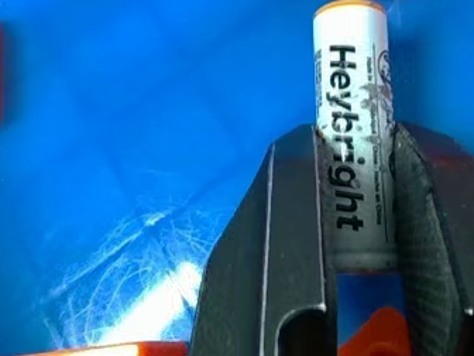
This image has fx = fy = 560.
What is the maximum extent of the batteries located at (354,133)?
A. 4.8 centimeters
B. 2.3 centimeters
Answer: A. 4.8 centimeters
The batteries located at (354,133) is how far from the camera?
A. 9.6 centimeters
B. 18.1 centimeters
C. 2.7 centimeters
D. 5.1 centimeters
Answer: A. 9.6 centimeters
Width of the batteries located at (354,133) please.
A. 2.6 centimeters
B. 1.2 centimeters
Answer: B. 1.2 centimeters
